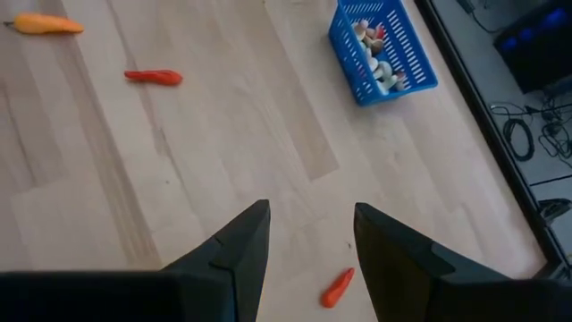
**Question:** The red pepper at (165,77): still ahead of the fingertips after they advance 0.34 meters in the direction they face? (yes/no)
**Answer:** No.

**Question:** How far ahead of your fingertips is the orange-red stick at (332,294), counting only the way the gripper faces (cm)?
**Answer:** It's 15.6 centimeters.

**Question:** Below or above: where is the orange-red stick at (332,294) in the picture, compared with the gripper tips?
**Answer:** In the picture, the orange-red stick at (332,294) is below the gripper tips.

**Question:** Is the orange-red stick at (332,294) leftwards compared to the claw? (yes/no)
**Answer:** No.

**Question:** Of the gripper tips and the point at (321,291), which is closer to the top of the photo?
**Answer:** The gripper tips are closer to the top edge than the point at (321,291).

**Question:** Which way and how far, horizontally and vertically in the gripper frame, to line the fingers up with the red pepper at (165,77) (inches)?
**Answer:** To line the gripper up with the red pepper at (165,77) in its own frame, it should move 5.8 inches left and 1.2 inches up.

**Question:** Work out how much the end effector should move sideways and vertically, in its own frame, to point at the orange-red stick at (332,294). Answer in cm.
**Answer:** Move the gripper 4.0 centimeters right and 19.8 centimeters down.

